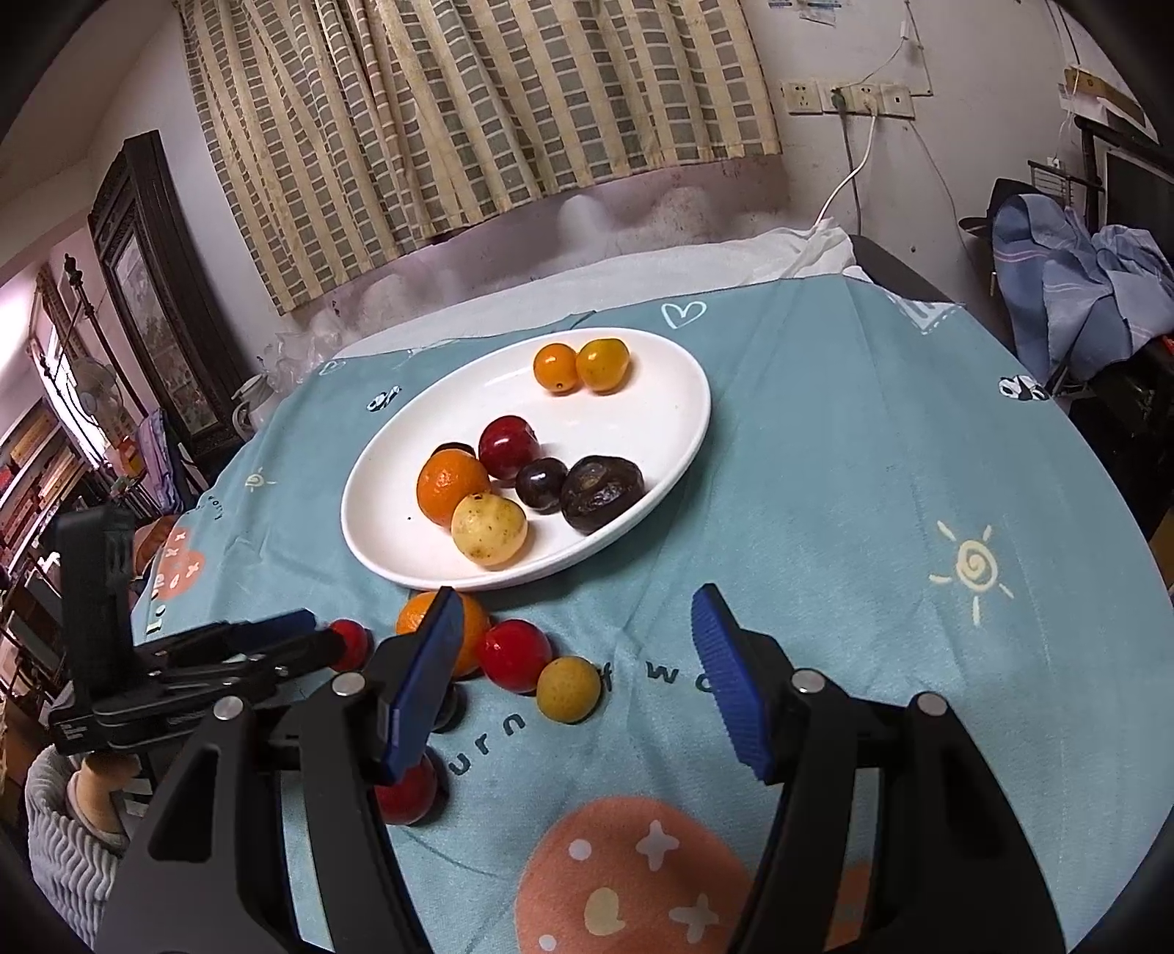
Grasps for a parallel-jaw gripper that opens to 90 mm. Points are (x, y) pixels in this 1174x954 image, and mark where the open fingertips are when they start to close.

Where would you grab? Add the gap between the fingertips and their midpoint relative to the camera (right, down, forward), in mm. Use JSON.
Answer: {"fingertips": [[447, 558], [555, 536]], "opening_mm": 65, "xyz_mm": [-44, 37, 236]}

